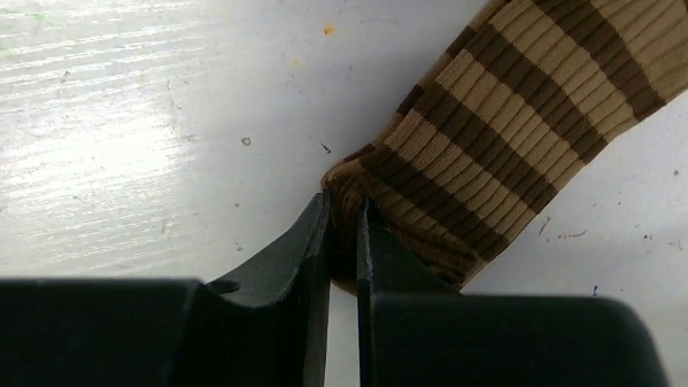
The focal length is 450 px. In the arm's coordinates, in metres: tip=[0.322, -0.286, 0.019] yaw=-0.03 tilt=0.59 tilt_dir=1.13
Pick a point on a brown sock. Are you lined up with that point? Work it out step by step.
Brown sock: pixel (595, 37)
Spot straight below the gripper: (348, 205)
Error right in the image ≈ 0.081 m
Error up in the image ≈ 0.053 m
Image right, in the arm's axes = (cos(yaw), sin(yaw)) = (cos(-0.03), sin(-0.03)) = (1.000, -0.030)
Image up, in the arm's axes = (-sin(yaw), cos(yaw)) = (0.030, 1.000)
Move = error right · image right + error up · image up = 0.081 · (1.000, -0.030) + 0.053 · (0.030, 1.000) = (0.083, 0.051) m
Target = tip + move = (0.322, -0.286) + (0.083, 0.051) = (0.405, -0.235) m
Length of the move = √(0.083² + 0.051²) = 0.097 m
Lined up (within 0.02 m)? 0.097 ≥ 0.02, so no
